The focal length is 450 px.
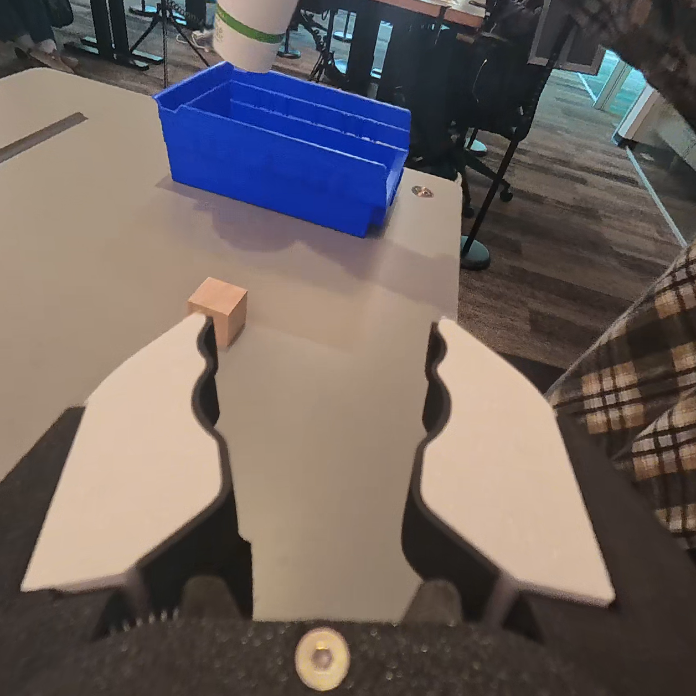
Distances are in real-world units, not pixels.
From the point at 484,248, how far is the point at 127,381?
7.021ft

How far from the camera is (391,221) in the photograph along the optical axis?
620 mm

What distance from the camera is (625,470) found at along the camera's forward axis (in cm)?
38.6

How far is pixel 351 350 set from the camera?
43.0 cm

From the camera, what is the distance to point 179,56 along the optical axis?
3202 mm

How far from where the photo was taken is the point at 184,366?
0.099 metres

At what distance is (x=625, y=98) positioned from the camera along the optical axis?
4.504 meters

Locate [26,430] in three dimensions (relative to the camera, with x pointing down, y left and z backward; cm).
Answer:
(5.8, 22.8, -30.4)

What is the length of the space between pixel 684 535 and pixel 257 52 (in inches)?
21.72

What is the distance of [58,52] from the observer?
254.4 cm

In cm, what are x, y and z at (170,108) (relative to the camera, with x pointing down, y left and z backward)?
(-29.3, 22.0, -53.9)

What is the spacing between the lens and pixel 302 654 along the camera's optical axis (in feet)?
0.162

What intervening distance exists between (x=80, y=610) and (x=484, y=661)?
0.162ft

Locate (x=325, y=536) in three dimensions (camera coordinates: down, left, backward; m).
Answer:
(0.127, 0.017, -0.299)

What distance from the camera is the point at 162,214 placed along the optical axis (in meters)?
0.523
